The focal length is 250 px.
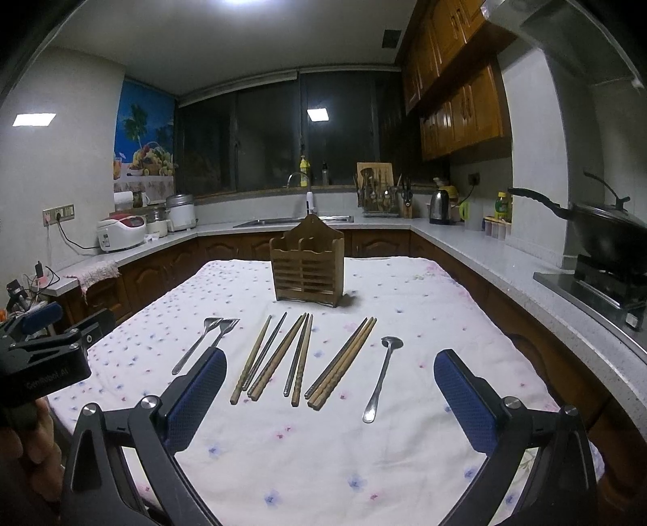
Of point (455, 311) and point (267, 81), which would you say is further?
point (267, 81)

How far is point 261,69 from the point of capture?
1.58m

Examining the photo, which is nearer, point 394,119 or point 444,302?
point 444,302

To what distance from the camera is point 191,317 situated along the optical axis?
1.485ft

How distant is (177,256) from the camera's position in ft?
4.27

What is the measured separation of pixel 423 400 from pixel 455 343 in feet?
0.45

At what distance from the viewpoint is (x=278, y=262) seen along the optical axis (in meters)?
0.51

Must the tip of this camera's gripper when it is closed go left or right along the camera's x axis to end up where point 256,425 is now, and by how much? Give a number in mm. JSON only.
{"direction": "left", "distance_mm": 76}

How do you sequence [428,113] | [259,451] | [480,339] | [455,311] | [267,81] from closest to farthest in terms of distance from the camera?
[259,451] < [480,339] < [455,311] < [428,113] < [267,81]

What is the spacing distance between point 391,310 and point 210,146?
227.7 centimetres

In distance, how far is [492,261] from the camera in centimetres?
58.1

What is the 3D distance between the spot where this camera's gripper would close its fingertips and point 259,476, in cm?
15.5

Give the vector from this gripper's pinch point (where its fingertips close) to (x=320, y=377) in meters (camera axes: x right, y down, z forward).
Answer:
(-0.010, 0.091, 0.171)

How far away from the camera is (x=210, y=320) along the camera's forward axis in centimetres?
44.1

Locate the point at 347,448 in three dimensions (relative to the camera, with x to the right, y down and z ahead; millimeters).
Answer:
(19, 162, 194)

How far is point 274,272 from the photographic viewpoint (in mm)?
520

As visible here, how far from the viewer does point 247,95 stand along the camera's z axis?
1764mm

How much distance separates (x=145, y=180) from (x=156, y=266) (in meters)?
1.06

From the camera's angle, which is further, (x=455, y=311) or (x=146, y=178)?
(x=146, y=178)

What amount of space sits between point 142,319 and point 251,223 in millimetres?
1305

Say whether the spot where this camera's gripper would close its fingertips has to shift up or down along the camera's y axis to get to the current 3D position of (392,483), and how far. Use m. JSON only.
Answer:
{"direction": "down", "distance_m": 0.138}

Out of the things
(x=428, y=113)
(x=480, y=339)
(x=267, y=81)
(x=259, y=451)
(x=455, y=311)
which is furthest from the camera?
(x=267, y=81)

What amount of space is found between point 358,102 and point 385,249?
4.563ft

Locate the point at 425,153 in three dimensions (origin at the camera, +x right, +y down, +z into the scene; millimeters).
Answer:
(770, -968, 1680)

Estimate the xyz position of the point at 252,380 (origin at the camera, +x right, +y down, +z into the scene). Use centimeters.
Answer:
(-9.7, 13.4, 29.4)

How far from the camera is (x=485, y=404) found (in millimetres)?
64

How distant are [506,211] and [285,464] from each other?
4.507ft
